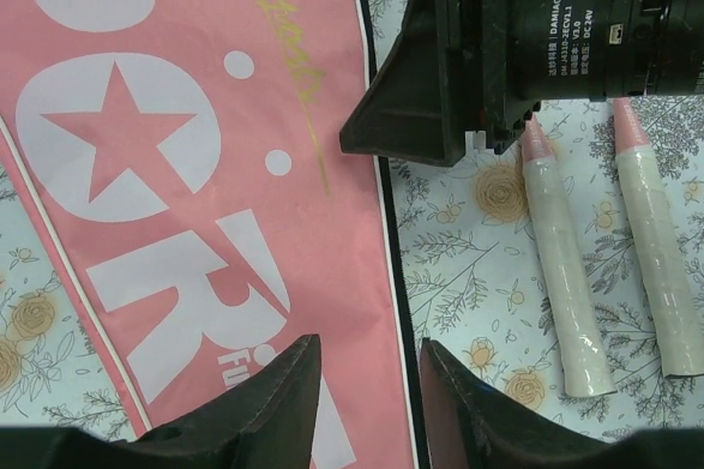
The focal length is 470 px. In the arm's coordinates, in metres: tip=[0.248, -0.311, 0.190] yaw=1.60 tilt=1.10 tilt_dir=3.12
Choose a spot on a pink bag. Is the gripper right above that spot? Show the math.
Pink bag: at (209, 224)
Spot straight below the gripper: (352, 372)
Gap right in the picture ≈ -0.085 m
Gap up in the picture ≈ 0.082 m
Picture right, in the arm's axes = (cos(yaw), sin(yaw)) = (cos(1.60), sin(1.60)) = (-0.029, 1.000)
Picture up, in the arm's axes = (-sin(yaw), cos(yaw)) = (-1.000, -0.029)
Move = gap right × picture right + gap up × picture up = -0.085 × (-0.029, 1.000) + 0.082 × (-1.000, -0.029) = (-0.080, -0.087) m
New position = tip + move = (0.248, -0.311) + (-0.080, -0.087) = (0.168, -0.398) m
Length of the move = √((-0.080)² + (-0.087)²) = 0.118 m
Lined up (within 0.02 m)? 0.118 ≥ 0.02, so no
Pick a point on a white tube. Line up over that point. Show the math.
White tube: at (582, 350)
Spot straight below the gripper: (352, 372)
Gap right in the picture ≈ 0.147 m
Gap up in the picture ≈ 0.014 m
Picture right, in the arm's axes = (cos(yaw), sin(yaw)) = (cos(1.60), sin(1.60)) = (-0.029, 1.000)
Picture up, in the arm's axes = (-sin(yaw), cos(yaw)) = (-1.000, -0.029)
Move = gap right × picture right + gap up × picture up = 0.147 × (-0.029, 1.000) + 0.014 × (-1.000, -0.029) = (-0.018, 0.147) m
New position = tip + move = (0.248, -0.311) + (-0.018, 0.147) = (0.230, -0.164) m
Length of the move = √((-0.018)² + 0.147²) = 0.148 m
Already lined up (within 0.02 m)? 0.148 ≥ 0.02, so no
